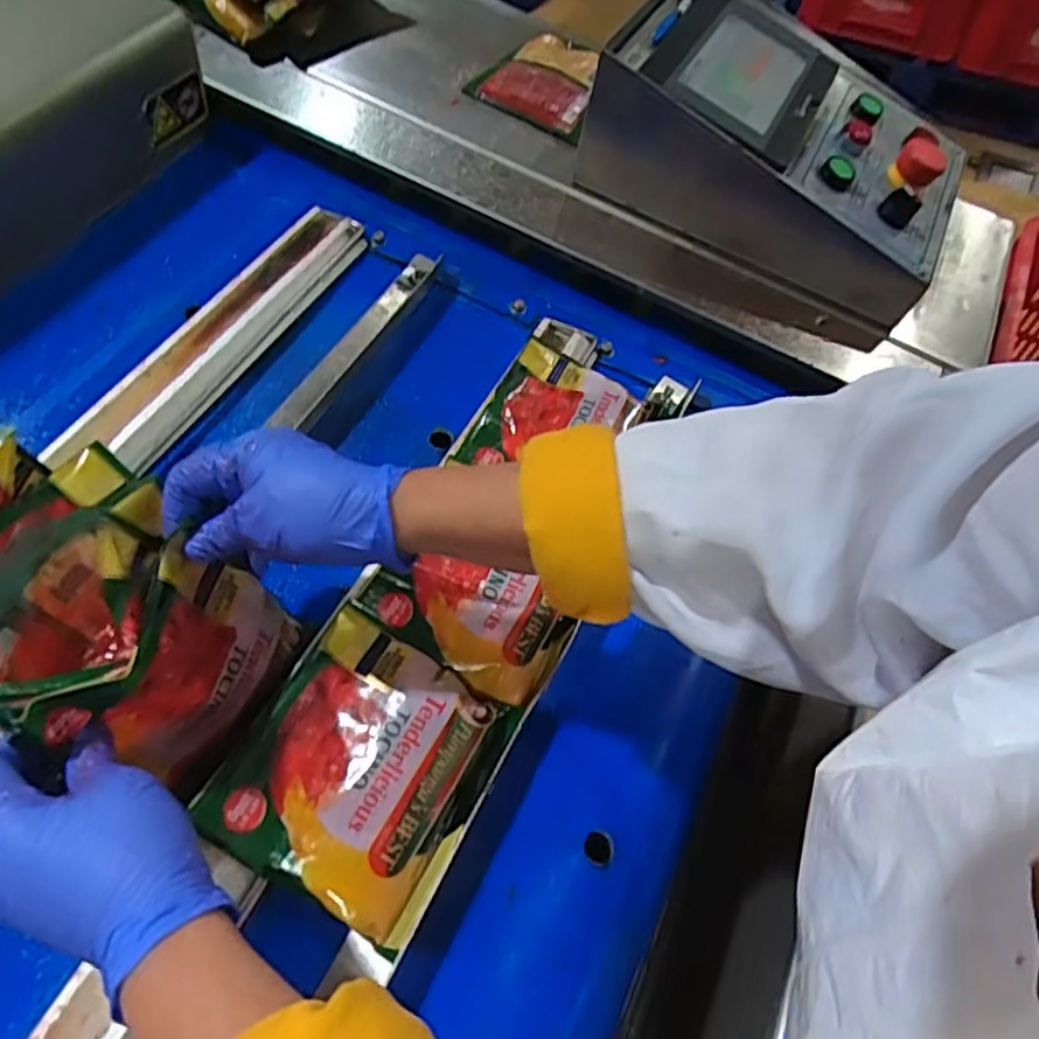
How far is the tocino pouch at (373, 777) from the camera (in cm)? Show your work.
Edges: (407, 645), (257, 874)
Actual span: about 15.6 cm
Span in pixels = sqrt((407 - 257)^2 + (874 - 645)^2) = 274 px
Focal length: about 740 px
Distance from the camera = focal length * actual span / span in pixels = 740 * 15.6 / 274 = 42.1 cm
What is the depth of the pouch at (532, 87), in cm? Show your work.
Edges: (467, 85), (578, 135)
Actual span: about 12.4 cm
Span in pixels = sqrt((578 - 467)^2 + (135 - 85)^2) = 122 px
Distance from the camera = focal length * actual span / span in pixels = 740 * 12.4 / 122 = 75.2 cm
